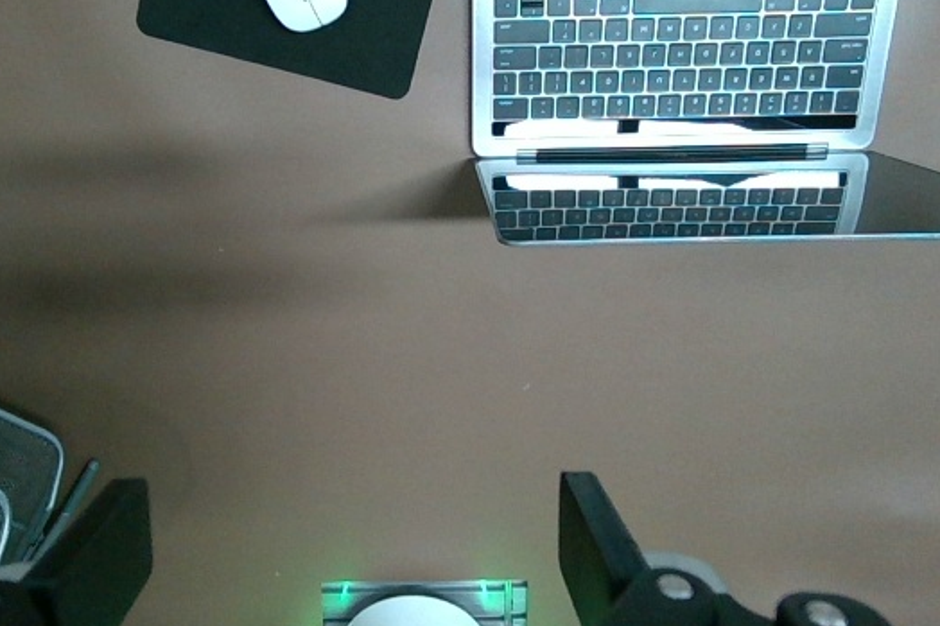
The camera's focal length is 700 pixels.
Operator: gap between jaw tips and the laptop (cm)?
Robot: 44.9
